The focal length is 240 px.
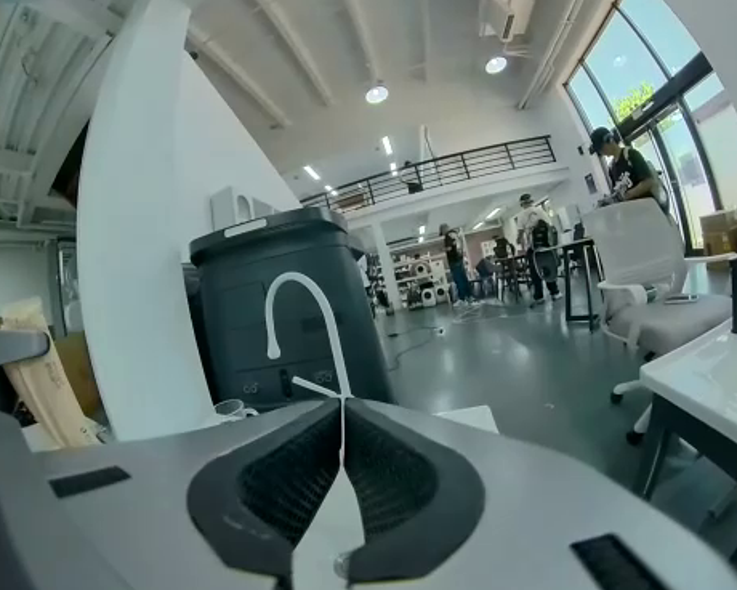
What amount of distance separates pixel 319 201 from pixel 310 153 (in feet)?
4.166

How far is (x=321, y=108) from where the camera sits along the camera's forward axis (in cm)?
501.5

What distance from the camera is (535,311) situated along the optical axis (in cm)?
281.5

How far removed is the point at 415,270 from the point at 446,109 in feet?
13.033

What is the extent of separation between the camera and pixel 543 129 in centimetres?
455.9

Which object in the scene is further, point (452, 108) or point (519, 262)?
point (452, 108)

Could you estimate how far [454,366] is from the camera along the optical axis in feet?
6.683

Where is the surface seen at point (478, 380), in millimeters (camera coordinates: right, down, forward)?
(814, 634, 1697)

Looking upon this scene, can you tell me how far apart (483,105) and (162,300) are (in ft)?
22.854

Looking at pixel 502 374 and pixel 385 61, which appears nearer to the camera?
pixel 502 374

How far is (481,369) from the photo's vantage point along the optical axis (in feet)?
6.036

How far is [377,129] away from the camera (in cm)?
511.3

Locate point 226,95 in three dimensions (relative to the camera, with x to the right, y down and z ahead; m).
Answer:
(-2.857, -4.128, 3.576)

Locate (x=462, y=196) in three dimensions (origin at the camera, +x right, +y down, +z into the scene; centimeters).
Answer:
(216.8, -221.3, 515.0)

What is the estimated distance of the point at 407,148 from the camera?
5312mm

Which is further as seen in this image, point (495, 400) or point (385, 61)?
point (385, 61)

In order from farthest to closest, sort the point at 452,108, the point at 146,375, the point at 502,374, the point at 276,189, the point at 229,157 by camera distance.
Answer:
the point at 452,108
the point at 276,189
the point at 229,157
the point at 502,374
the point at 146,375

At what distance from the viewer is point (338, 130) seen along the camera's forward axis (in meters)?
5.194

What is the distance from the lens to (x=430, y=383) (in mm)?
1834

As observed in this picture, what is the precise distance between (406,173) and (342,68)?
2904mm

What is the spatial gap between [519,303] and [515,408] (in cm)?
259.7

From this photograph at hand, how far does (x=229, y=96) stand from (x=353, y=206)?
12.396 ft

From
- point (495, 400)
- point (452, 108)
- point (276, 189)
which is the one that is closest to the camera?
point (495, 400)
